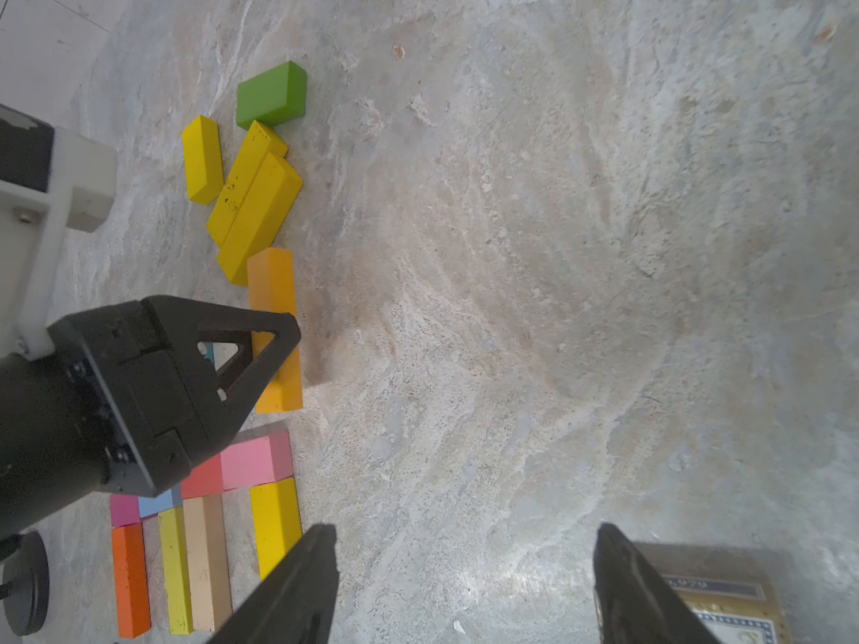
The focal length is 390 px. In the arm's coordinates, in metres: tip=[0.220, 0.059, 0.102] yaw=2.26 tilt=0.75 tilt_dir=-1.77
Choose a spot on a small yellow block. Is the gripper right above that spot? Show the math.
Small yellow block: pixel (202, 133)
Where the gripper would land: (567, 457)
Offset right in the picture ≈ -0.289 m
Offset up in the picture ≈ 0.211 m
Picture right, in the arm's axes = (cos(yaw), sin(yaw)) = (cos(2.26), sin(2.26)) = (-0.636, 0.772)
Picture up, in the arm's axes = (-sin(yaw), cos(yaw)) = (-0.772, -0.636)
Move = offset right × picture right + offset up × picture up = -0.289 × (-0.636, 0.772) + 0.211 × (-0.772, -0.636) = (0.021, -0.357) m
Goal = tip + move = (0.220, 0.059) + (0.021, -0.357) = (0.241, -0.298) m
Distance to move = √(0.021² + (-0.357)²) = 0.358 m
Lined up (within 0.02 m)? 0.358 ≥ 0.02, so no
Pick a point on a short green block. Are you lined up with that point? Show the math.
Short green block: pixel (271, 95)
Where the gripper would land: (567, 457)
Offset right in the picture ≈ -0.197 m
Offset up in the picture ≈ 0.211 m
Picture right, in the arm's axes = (cos(yaw), sin(yaw)) = (cos(2.26), sin(2.26)) = (-0.636, 0.772)
Picture up, in the arm's axes = (-sin(yaw), cos(yaw)) = (-0.772, -0.636)
Move = offset right × picture right + offset up × picture up = -0.197 × (-0.636, 0.772) + 0.211 × (-0.772, -0.636) = (-0.038, -0.286) m
Goal = tip + move = (0.220, 0.059) + (-0.038, -0.286) = (0.182, -0.227) m
Distance to move = √((-0.038)² + (-0.286)²) = 0.289 m
Lined up (within 0.02 m)? 0.289 ≥ 0.02, so no
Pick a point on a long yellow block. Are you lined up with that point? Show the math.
Long yellow block: pixel (275, 186)
Where the gripper would land: (567, 457)
Offset right in the picture ≈ -0.191 m
Offset up in the picture ≈ 0.150 m
Picture right, in the arm's axes = (cos(yaw), sin(yaw)) = (cos(2.26), sin(2.26)) = (-0.636, 0.772)
Picture up, in the arm's axes = (-sin(yaw), cos(yaw)) = (-0.772, -0.636)
Move = offset right × picture right + offset up × picture up = -0.191 × (-0.636, 0.772) + 0.150 × (-0.772, -0.636) = (0.006, -0.243) m
Goal = tip + move = (0.220, 0.059) + (0.006, -0.243) = (0.226, -0.184) m
Distance to move = √(0.006² + (-0.243)²) = 0.243 m
Lined up (within 0.02 m)? 0.243 ≥ 0.02, so no
